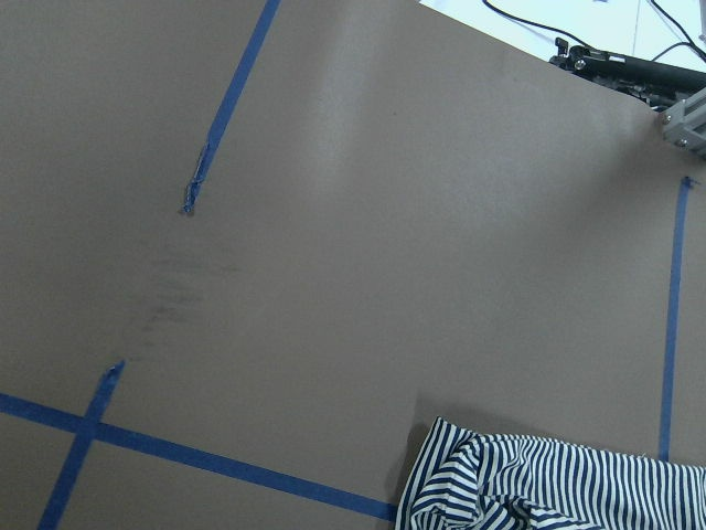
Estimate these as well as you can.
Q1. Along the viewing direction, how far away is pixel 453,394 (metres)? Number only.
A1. 0.366

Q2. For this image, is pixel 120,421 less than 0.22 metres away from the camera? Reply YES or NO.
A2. NO

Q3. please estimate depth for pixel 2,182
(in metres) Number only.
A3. 0.326

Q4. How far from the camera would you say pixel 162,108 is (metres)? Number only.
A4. 0.365

